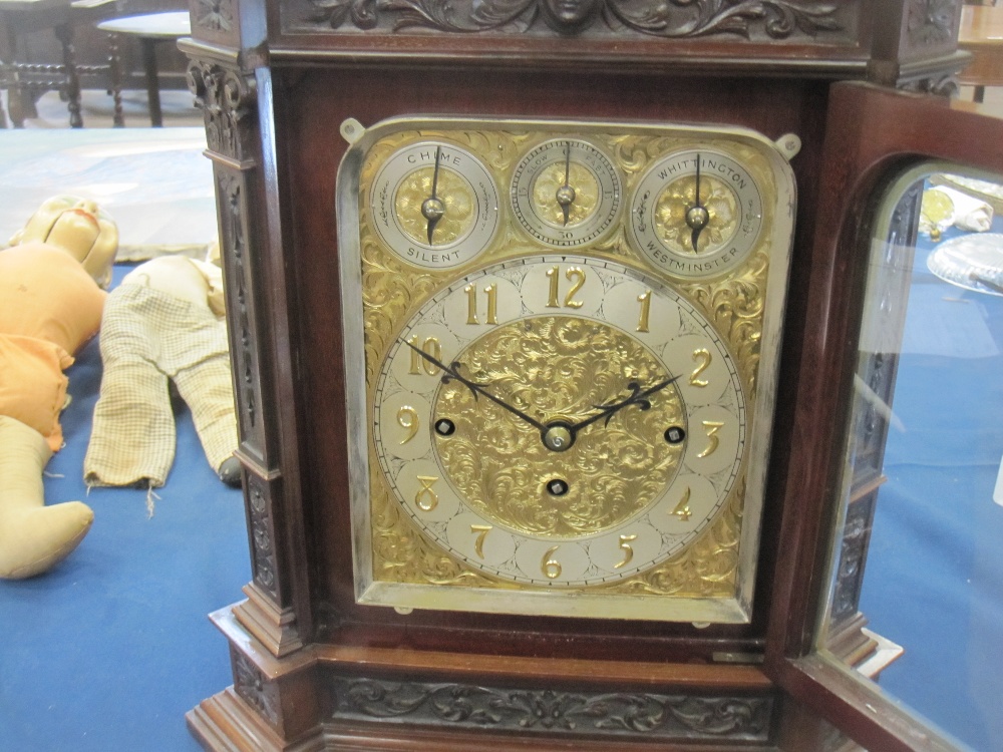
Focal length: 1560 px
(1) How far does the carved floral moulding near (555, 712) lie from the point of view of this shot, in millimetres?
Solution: Its depth is about 786 millimetres.
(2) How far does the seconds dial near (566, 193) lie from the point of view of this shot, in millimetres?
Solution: Its depth is about 692 millimetres.
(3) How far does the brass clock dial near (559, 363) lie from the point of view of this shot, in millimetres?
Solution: Its depth is about 723 millimetres.
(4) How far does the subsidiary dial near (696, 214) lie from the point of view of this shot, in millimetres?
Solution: Its depth is about 688 millimetres.
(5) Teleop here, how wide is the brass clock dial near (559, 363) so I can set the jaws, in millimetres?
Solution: Somewhere near 199 millimetres.
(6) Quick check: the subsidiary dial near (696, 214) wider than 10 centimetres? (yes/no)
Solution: No.
